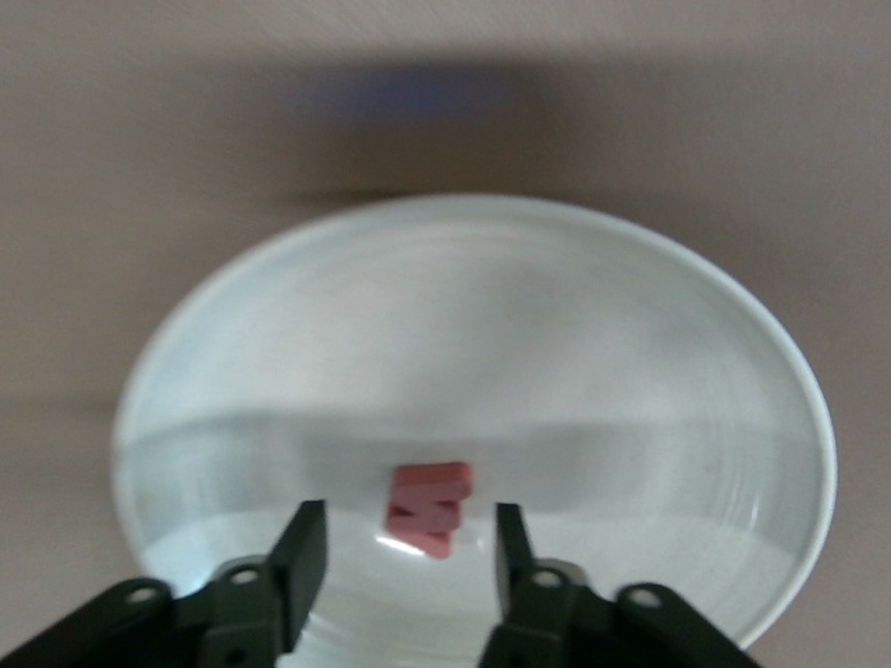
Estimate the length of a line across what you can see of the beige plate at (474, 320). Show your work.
Actual size ≈ 18.1 cm
Opposite edges: (113, 432), (833, 432)
Size in the image = 833 - 113 = 720 px
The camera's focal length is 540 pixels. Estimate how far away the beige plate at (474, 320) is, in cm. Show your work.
Distance from the camera = focal length × actual size / size in the image = 540 × 18.1 / 720 = 13.6 cm
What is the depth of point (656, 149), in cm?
12.7
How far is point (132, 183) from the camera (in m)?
0.136
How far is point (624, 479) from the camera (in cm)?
16.4
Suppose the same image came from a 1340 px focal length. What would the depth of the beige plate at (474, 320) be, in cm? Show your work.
Distance from the camera = focal length × actual size / size in the image = 1340 × 18.1 / 720 = 33.7 cm
